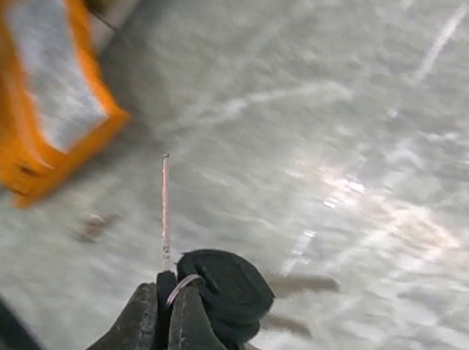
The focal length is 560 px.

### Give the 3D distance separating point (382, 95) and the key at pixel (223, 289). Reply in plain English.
~27.5 cm

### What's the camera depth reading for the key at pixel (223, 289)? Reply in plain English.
The camera is 15.7 cm from the key at pixel (223, 289).

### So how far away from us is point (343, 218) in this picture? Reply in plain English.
I'd say 38.0 cm.

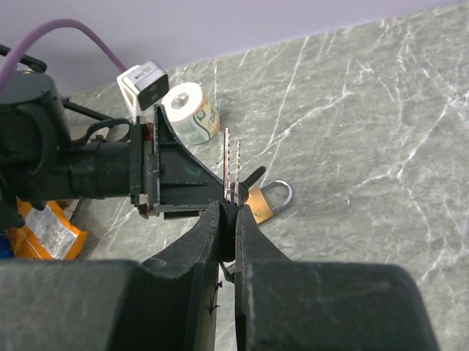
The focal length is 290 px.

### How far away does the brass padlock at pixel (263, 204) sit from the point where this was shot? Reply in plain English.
It's about 50.5 cm away.

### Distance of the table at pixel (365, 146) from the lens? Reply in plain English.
Approximately 50.3 cm.

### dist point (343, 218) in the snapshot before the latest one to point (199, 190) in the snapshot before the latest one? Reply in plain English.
Estimated: 11.9 cm.

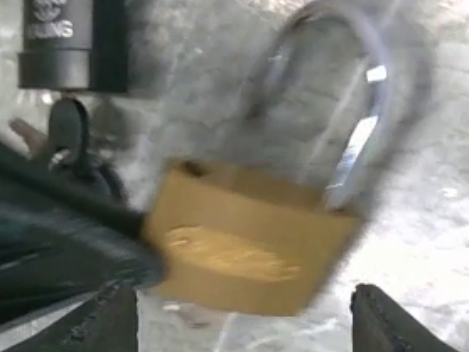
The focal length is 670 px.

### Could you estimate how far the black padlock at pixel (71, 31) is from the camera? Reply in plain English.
Depth: 27.3 cm.

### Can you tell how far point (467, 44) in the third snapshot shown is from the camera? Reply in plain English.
Around 20.6 cm.

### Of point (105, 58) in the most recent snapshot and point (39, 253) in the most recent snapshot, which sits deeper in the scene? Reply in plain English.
Point (105, 58) in the most recent snapshot is further away.

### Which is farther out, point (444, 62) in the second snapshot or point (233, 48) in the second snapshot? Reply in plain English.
That would be point (233, 48) in the second snapshot.

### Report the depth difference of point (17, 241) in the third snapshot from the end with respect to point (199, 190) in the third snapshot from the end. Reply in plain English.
I'd say 7.6 cm.

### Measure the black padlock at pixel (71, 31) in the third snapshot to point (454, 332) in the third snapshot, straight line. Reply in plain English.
The distance is about 18.7 cm.

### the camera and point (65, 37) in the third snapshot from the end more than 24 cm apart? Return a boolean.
true

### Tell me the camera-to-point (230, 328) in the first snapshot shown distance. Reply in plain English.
I'd estimate 15.9 cm.

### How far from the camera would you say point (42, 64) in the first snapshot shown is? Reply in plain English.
Point (42, 64) in the first snapshot shown sits about 47.0 cm away.

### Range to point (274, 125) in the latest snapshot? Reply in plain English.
25.3 cm, roughly.

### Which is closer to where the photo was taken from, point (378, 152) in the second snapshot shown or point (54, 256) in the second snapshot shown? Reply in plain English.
That's point (378, 152) in the second snapshot shown.

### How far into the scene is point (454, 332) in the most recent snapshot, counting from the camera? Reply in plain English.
Roughly 21.8 cm from the viewpoint.

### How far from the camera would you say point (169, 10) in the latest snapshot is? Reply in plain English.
Point (169, 10) in the latest snapshot sits about 27.7 cm away.

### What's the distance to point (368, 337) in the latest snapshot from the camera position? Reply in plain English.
Maybe 12.2 cm.

